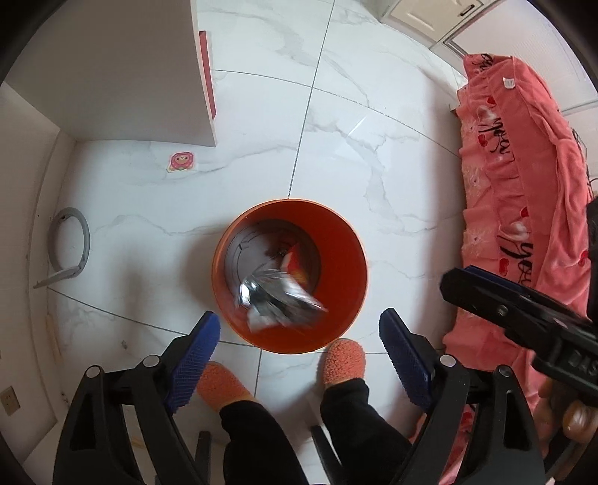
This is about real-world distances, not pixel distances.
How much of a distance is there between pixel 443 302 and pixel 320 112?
2.494ft

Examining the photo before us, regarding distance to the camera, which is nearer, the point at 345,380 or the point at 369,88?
the point at 345,380

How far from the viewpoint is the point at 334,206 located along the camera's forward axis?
1.971ft

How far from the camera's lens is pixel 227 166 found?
538 mm

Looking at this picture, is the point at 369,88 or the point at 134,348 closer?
the point at 134,348

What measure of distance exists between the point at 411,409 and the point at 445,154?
1.03 metres

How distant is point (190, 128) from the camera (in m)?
0.43

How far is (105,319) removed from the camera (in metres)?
0.46

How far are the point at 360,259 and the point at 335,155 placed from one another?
39.5 cm

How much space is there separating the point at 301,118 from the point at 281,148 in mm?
125

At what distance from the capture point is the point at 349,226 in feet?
1.04

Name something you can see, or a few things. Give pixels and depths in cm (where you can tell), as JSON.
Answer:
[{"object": "orange bin", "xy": [345, 239], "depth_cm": 35.9}, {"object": "pink bedcover", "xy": [523, 193]}, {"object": "white shelf", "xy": [112, 74]}, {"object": "small pink sticker paper", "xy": [181, 162], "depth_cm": 50.8}, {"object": "grey ring", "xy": [73, 253]}]

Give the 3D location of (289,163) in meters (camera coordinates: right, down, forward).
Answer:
(-0.022, -0.246, 0.573)

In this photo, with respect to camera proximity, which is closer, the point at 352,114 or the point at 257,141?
the point at 257,141

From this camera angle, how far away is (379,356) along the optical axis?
25.05 inches

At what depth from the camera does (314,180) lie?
0.59 m

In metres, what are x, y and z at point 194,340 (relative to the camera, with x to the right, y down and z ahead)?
(-0.043, 0.035, 0.085)

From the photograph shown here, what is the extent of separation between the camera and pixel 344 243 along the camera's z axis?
0.38 metres
